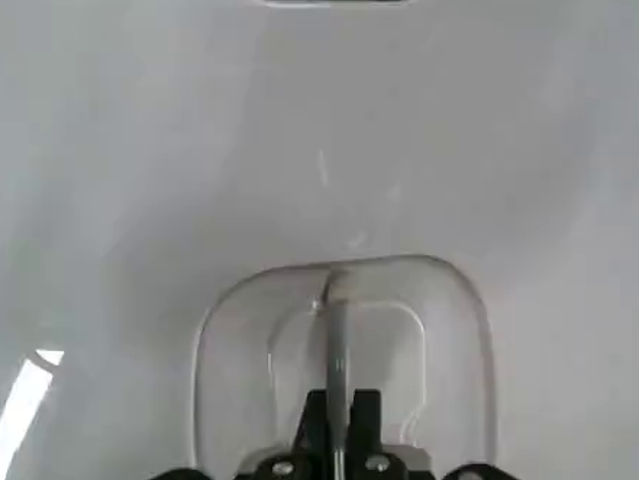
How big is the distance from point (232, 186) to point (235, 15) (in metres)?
0.047

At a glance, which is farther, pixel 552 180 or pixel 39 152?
pixel 552 180

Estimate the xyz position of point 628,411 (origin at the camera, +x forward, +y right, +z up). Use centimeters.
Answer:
(19.7, 11.3, -6.3)

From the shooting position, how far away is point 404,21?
0.522ft

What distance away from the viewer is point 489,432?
0.189 meters

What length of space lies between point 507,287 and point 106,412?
5.02 inches

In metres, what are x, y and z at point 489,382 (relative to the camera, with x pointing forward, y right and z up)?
(0.187, 0.058, -0.048)

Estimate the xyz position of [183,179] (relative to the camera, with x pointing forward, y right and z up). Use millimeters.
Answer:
(161, -38, 17)

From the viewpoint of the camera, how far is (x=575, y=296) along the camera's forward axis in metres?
0.184

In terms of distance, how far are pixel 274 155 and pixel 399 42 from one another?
49 mm

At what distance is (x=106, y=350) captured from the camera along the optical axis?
167mm

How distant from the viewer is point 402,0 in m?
0.158

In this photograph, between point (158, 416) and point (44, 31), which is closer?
point (44, 31)

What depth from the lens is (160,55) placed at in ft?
0.507

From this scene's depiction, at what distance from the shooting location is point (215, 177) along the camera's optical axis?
0.533ft

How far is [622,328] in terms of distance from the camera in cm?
18.9

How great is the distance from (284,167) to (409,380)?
0.081 metres

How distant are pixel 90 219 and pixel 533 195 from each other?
13.3cm

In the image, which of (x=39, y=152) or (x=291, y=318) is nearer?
(x=39, y=152)

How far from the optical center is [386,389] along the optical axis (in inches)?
7.29

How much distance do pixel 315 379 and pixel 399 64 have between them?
101 mm
